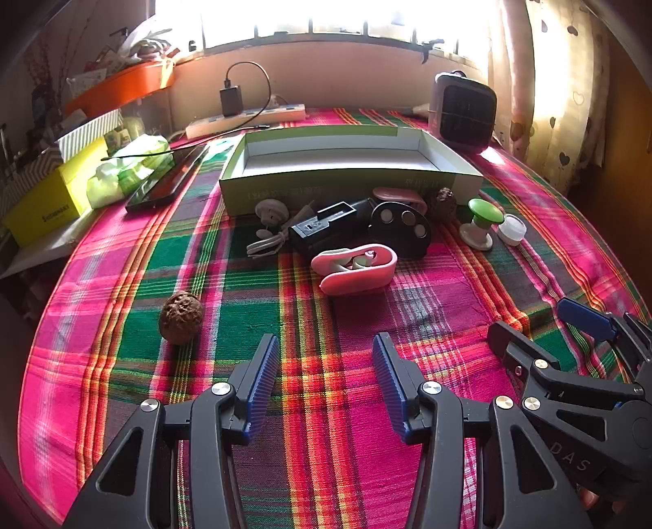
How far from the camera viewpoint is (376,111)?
0.53 m

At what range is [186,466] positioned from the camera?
8.0cm

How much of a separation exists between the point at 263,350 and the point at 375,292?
0.255 feet

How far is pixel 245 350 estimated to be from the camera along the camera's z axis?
125 millimetres

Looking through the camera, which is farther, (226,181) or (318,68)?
(318,68)

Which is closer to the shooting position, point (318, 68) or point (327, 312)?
point (327, 312)

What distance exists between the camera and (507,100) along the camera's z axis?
0.38m

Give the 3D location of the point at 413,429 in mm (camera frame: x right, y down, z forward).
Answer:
(27, 46, 62)

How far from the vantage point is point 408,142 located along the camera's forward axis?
30.3 centimetres

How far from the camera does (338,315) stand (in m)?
0.14

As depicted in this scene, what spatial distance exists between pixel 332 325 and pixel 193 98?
69.6 centimetres

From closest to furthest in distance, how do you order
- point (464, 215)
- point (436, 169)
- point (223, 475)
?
point (223, 475), point (464, 215), point (436, 169)

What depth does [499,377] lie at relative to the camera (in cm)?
10.8

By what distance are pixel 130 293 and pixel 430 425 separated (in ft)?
0.67

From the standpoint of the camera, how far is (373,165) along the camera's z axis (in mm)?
271

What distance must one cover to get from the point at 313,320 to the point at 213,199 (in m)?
0.17

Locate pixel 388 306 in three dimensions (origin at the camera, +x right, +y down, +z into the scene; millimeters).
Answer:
(37, 17, 144)
